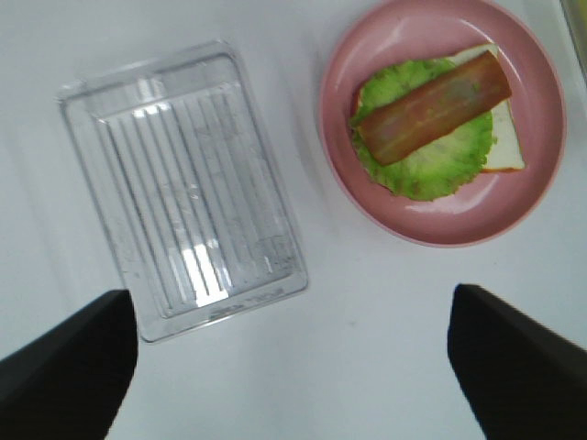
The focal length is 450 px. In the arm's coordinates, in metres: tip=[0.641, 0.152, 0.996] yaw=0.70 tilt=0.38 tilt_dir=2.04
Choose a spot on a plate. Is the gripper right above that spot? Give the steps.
Plate: pixel (400, 31)
Going straight down, the gripper lands at: (257, 239)
Offset right in the picture ~ 0.119 m
Offset up in the picture ~ 0.180 m
Picture right, in the arm's axes = (cos(yaw), sin(yaw)) = (cos(0.70), sin(0.70)) = (0.765, 0.644)
Picture up, in the arm's axes = (-sin(yaw), cos(yaw)) = (-0.644, 0.765)
Move = offset right * picture right + offset up * picture up = 0.119 * (0.765, 0.644) + 0.180 * (-0.644, 0.765) = (-0.025, 0.214) m
Goal = tip + move = (0.641, 0.152) + (-0.025, 0.214) = (0.616, 0.366) m
Distance to move = sqrt((-0.025)**2 + 0.214**2) = 0.215 m
Lined up (within 0.02 m)? 0.215 >= 0.02, so no
